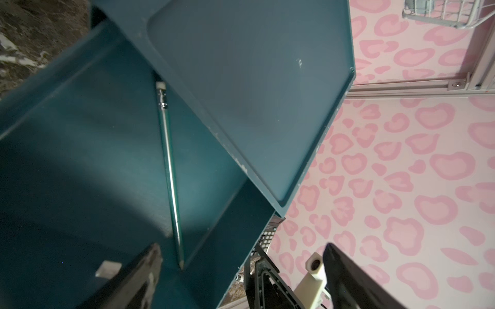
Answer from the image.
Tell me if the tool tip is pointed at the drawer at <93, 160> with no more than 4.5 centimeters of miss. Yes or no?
No.
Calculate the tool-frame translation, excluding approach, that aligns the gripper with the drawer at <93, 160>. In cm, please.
left by 10.6; up by 2.8
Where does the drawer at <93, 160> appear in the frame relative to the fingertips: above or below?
Above.
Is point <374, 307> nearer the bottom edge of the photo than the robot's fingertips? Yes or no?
Yes.
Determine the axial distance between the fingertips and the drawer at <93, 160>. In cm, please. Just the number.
4.7
